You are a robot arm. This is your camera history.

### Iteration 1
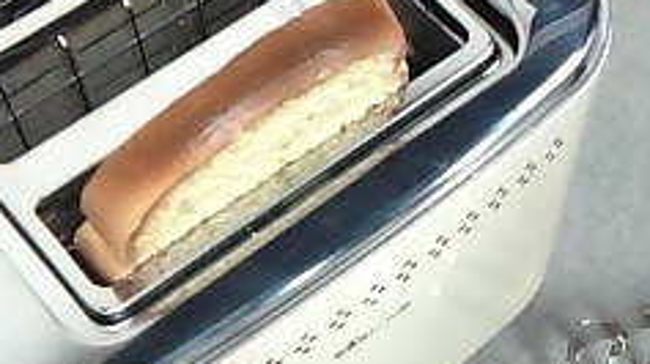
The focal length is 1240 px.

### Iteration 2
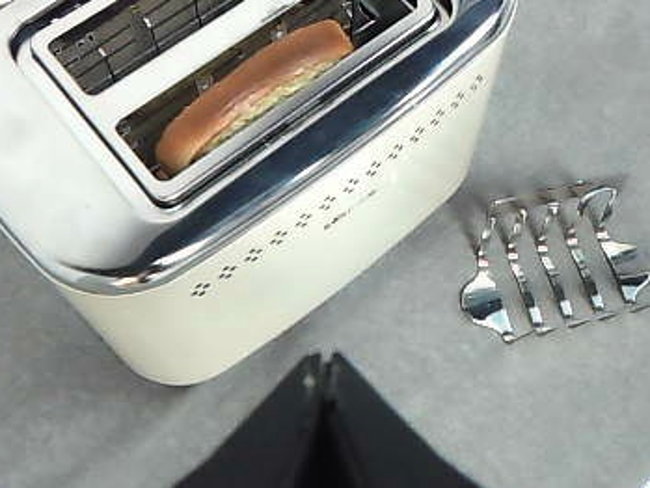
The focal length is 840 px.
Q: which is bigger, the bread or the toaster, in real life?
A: toaster
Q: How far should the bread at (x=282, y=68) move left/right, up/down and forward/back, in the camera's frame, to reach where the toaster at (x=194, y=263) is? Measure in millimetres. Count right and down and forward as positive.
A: (-33, 80, -18)
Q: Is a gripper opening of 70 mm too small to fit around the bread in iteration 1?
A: No.
